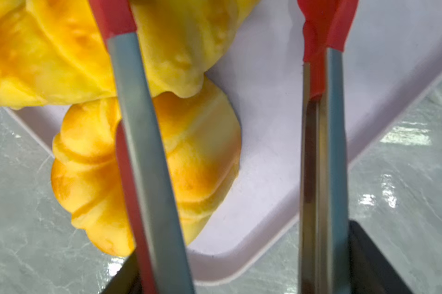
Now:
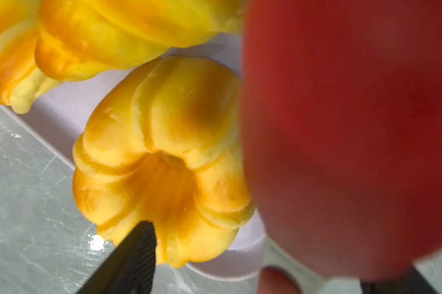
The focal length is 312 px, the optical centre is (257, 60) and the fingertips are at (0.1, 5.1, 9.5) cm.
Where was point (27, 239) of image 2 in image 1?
[20, 239]
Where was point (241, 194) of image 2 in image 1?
[199, 185]
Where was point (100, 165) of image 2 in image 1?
[72, 153]
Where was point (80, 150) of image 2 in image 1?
[57, 140]
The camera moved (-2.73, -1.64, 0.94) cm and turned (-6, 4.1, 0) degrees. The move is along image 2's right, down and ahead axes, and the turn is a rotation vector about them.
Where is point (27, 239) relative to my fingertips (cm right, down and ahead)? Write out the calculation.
Same point in image 1: (20, 239)
Lens distortion: small
Corrected for the turn = (20, 239) rotated by (6, -4.1, 0) degrees = (-3, 207)
Parallax in y = 207 - 239 = -32 px
Pixels from centre = 207 - 60 = 147 px
Depth = (focal length · move down - pixels from centre · move ahead) / parallax = (312 · (-1.64) - 147 · 0.94) / (-32) = (-511.68 - 138.18) / (-32) = -649.86 / (-32) = 20.3 cm
Right of the camera ≈ -15.0 cm
Down from the camera ≈ 10.9 cm
Offset = (right, down, depth) - fingertips = (-15.0, 10.9, 20.3) - (0.1, 5.1, 9.5) = (-15.1, 5.8, 10.8) cm
Is that point where the fingertips would close? no
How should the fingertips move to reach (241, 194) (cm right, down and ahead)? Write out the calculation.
Same point in image 1: (199, 185)
Lens distortion: small
Corrected for the turn = (199, 185) rotated by (6, -4.1, 0) degrees = (178, 150)
Parallax in x = 178 - 241 = -63 px
Pixels from centre = 178 - 257 = -79 px
Depth = (focal length · move right - pixels from centre · move ahead) / parallax = (312 · (-2.73) - (-79) · 0.94) / (-63) = (-851.76 - (-74.26)) / (-63) = -777.5 / (-63) = 12.3 cm
Right of the camera ≈ -0.6 cm
Down from the camera ≈ 4.9 cm
Offset = (right, down, depth) - fingertips = (-0.6, 4.9, 12.3) - (0.1, 5.1, 9.5) = (-0.7, -0.2, 2.8) cm
Is that point where the fingertips would close? no
